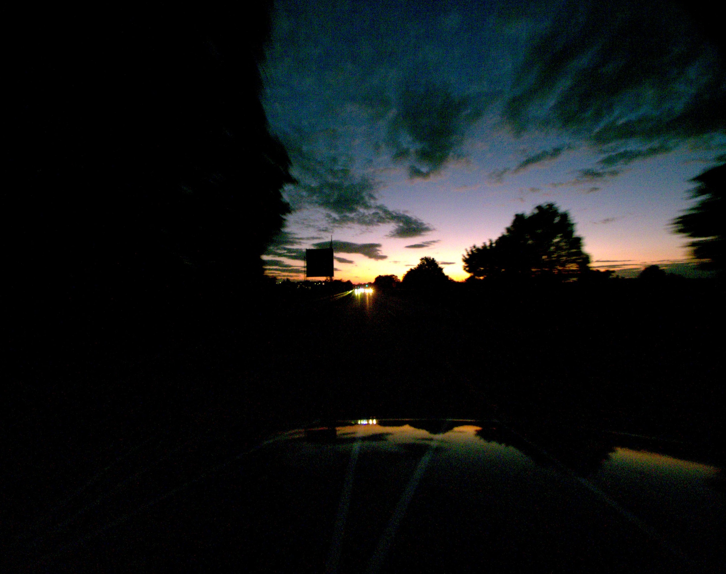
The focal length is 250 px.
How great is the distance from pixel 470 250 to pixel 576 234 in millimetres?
15132

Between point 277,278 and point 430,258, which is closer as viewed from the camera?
point 277,278

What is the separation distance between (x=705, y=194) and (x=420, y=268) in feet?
208

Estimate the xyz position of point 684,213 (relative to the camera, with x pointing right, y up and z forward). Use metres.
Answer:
(18.61, 4.45, 14.81)

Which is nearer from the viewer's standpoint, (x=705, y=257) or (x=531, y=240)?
(x=705, y=257)

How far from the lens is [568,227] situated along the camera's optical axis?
28.2 metres

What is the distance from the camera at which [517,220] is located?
104 feet

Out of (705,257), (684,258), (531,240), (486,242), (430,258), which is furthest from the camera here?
(430,258)

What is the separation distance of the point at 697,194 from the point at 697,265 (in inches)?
185

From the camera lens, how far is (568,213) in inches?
1148

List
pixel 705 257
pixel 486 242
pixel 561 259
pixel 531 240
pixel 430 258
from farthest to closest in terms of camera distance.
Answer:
pixel 430 258, pixel 486 242, pixel 531 240, pixel 561 259, pixel 705 257

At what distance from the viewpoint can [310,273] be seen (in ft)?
111

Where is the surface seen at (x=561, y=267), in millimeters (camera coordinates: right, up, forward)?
(22037, 2514, 28486)

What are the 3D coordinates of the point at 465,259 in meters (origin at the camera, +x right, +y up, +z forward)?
(17.40, 5.12, 43.80)

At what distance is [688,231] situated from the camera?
15.0m

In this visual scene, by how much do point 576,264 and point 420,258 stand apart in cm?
5052

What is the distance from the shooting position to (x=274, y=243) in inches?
518

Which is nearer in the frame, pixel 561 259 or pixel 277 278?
pixel 277 278

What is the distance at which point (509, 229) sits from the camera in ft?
106

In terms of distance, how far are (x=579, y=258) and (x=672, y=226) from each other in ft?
51.1

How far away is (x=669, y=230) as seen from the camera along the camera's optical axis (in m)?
16.8

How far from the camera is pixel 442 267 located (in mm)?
78094

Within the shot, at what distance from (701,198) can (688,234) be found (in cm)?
331
